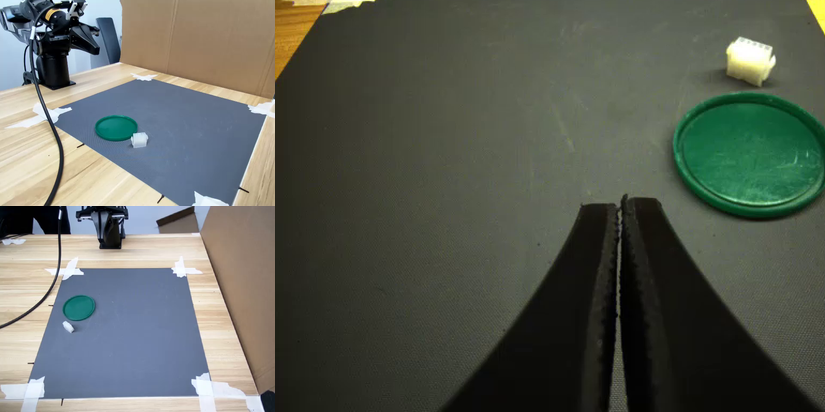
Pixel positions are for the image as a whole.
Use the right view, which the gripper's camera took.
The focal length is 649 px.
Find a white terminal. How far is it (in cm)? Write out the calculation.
Position in the image: (750, 60)
Endpoints: (726, 53), (772, 69)
Size in pixels = sqrt((772 - 726)**2 + (69 - 53)**2) = 49 px
Actual size ~ 2.8 cm
Depth = focal length * actual size / size in pixels = 649 * 2.8 / 49 = 37.1 cm
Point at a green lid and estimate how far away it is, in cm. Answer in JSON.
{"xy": [754, 152], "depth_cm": 33.5}
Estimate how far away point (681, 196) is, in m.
0.323
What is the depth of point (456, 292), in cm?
29.7
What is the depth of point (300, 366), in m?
0.279
